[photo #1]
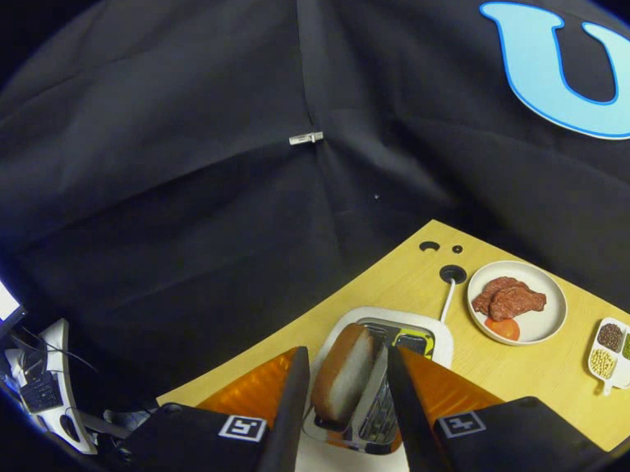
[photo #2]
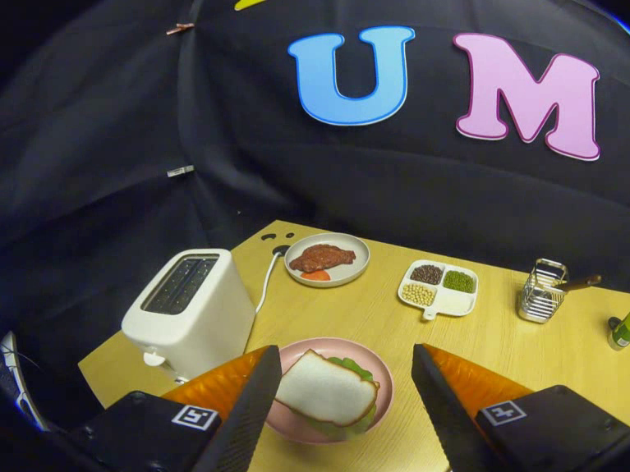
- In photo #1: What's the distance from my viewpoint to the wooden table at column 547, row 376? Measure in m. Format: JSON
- {"value_m": 0.235}
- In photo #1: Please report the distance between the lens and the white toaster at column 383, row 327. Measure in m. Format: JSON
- {"value_m": 0.241}
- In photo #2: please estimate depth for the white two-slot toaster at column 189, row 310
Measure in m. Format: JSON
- {"value_m": 0.300}
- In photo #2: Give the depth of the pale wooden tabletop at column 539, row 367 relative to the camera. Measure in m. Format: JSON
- {"value_m": 0.264}
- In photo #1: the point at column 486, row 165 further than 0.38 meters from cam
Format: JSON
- {"value": true}
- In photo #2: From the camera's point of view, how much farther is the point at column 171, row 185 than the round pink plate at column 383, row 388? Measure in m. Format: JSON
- {"value_m": 0.599}
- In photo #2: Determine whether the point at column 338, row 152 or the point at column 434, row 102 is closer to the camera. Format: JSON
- {"value": "point at column 434, row 102"}
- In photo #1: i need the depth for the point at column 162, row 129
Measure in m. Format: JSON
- {"value_m": 0.491}
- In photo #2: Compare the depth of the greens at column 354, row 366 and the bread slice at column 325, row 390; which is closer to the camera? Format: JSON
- {"value": "bread slice"}
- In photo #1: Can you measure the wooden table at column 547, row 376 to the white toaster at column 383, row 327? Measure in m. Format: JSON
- {"value_m": 0.317}
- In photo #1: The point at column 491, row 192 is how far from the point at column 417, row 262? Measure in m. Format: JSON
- {"value_m": 0.251}
